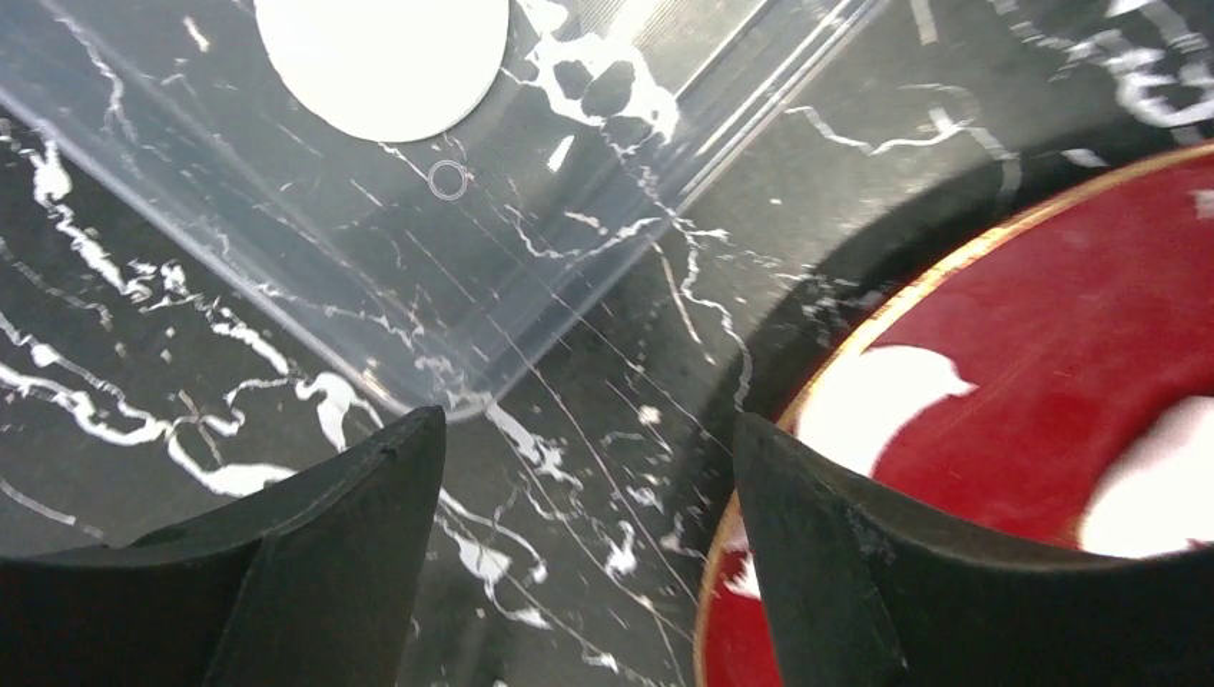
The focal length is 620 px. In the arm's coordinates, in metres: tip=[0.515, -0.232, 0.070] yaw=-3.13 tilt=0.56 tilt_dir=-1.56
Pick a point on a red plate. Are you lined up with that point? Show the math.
Red plate: pixel (1022, 378)
Where the gripper would land: (587, 360)
Offset right in the image: about 0.133 m
Offset up in the image: about -0.004 m
Image right, in the arm's axes = (cos(yaw), sin(yaw)) = (cos(-3.13), sin(-3.13)) = (-1.000, -0.012)
Image up, in the arm's axes = (-sin(yaw), cos(yaw)) = (0.012, -1.000)
Move = offset right * image right + offset up * image up = 0.133 * (-1.000, -0.012) + (-0.004) * (0.012, -1.000) = (-0.133, 0.002) m
Target = tip + move = (0.515, -0.232) + (-0.133, 0.002) = (0.382, -0.230) m
Distance to move = sqrt((-0.133)^2 + 0.002^2) = 0.133 m
Lined up (within 0.02 m)? 0.133 >= 0.02, so no
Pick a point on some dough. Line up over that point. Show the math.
Dough: pixel (385, 63)
Where the gripper would land: (587, 360)
Offset right in the image: about -0.053 m
Offset up in the image: about 0.084 m
Image right, in the arm's axes = (cos(yaw), sin(yaw)) = (cos(-3.13), sin(-3.13)) = (-1.000, -0.012)
Image up, in the arm's axes = (-sin(yaw), cos(yaw)) = (0.012, -1.000)
Move = offset right * image right + offset up * image up = -0.053 * (-1.000, -0.012) + 0.084 * (0.012, -1.000) = (0.054, -0.083) m
Target = tip + move = (0.515, -0.232) + (0.054, -0.083) = (0.569, -0.315) m
Distance to move = sqrt(0.054^2 + (-0.083)^2) = 0.099 m
Lined up before the move (within 0.02 m)? 0.099 >= 0.02, so no
